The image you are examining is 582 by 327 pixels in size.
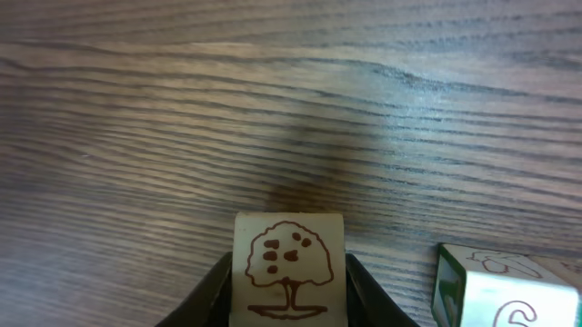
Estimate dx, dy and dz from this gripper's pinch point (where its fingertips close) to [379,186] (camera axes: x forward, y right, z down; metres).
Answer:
(0.029, 0.038, -0.025)

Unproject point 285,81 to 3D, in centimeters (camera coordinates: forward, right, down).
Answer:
(13.0, -0.1, -3.6)

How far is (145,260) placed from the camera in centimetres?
14.7

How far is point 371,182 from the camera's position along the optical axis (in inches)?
4.89

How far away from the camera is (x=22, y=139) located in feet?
0.524

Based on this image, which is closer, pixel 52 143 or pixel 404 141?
pixel 404 141

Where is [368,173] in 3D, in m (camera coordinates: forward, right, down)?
(0.124, 0.034, 0.005)

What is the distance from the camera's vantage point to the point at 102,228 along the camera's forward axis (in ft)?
0.497

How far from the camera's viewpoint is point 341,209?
127 millimetres

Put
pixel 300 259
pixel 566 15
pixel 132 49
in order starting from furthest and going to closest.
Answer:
pixel 132 49 → pixel 566 15 → pixel 300 259

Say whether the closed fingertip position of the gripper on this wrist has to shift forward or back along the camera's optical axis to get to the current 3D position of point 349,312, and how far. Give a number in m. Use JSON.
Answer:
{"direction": "back", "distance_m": 0.019}

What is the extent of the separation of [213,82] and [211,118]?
0.055 feet

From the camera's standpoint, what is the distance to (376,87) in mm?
122

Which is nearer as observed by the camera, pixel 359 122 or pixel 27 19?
pixel 359 122

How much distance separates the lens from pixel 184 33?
138 millimetres

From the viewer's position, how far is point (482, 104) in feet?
0.376

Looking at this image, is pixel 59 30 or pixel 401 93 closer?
pixel 401 93

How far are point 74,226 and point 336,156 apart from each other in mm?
142

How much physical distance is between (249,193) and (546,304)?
109 mm

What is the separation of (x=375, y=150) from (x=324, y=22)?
5.9 centimetres

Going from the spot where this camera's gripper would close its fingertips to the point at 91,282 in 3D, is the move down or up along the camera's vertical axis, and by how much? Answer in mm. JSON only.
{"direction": "down", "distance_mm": 29}

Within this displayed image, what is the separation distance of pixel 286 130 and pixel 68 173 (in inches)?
4.72

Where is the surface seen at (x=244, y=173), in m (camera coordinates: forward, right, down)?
(0.135, -0.020, 0.005)

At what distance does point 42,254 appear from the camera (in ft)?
0.524

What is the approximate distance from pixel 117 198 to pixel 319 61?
120 mm

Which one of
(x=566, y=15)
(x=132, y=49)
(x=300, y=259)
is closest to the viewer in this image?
(x=300, y=259)

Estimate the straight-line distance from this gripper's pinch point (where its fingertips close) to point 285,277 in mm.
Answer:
15
